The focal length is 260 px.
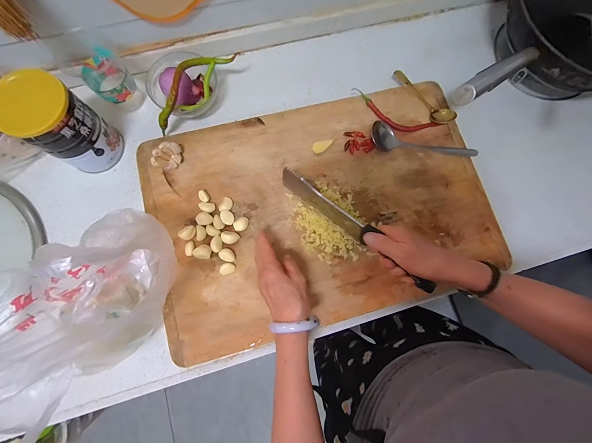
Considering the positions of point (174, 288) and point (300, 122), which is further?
point (300, 122)

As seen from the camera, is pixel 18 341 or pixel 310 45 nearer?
pixel 18 341

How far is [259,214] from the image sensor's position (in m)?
0.468

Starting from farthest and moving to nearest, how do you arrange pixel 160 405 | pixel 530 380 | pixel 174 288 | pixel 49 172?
1. pixel 160 405
2. pixel 49 172
3. pixel 174 288
4. pixel 530 380

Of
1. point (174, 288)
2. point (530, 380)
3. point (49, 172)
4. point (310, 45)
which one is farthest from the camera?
point (310, 45)

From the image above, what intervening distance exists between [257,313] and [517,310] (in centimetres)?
35.1

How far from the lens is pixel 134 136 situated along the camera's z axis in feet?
1.645

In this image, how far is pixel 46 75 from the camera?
36.2 cm

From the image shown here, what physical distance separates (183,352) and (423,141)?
55.4 cm

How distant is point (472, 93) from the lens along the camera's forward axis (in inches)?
15.05

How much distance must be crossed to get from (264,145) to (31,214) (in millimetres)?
430

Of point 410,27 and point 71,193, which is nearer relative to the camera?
point 71,193

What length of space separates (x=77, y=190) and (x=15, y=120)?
0.147m

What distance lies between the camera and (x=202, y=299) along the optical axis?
43.3 cm

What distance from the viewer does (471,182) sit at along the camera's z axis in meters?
0.487

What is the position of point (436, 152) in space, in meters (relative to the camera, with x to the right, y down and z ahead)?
(0.266, -0.130, 0.497)

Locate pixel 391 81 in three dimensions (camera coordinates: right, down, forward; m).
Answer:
(0.201, -0.296, 0.553)

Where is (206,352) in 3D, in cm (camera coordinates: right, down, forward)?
(-14.1, 20.7, 41.5)

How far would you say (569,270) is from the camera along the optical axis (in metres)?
0.656

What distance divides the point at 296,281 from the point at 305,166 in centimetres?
22.8

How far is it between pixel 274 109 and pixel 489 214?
0.453m

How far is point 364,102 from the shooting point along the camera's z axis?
0.511 m

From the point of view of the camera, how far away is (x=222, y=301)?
43.4cm
